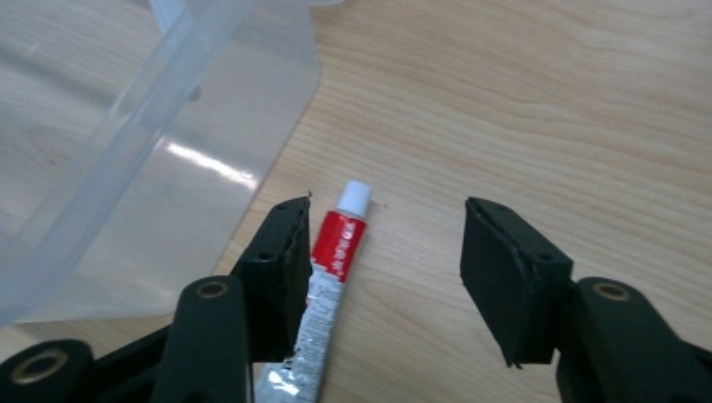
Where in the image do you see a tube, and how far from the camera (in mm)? (331, 286), 163 millimetres
